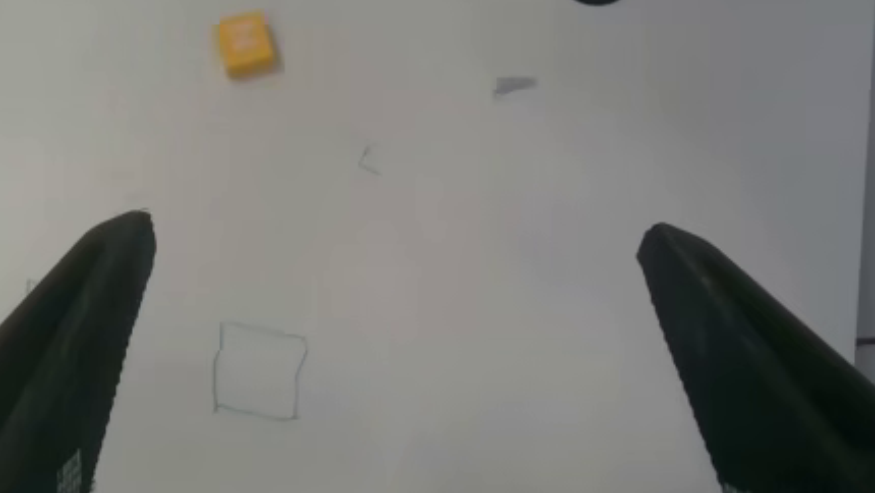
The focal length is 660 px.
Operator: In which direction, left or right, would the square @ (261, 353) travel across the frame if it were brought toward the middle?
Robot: Right
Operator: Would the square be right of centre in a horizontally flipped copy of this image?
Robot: Yes
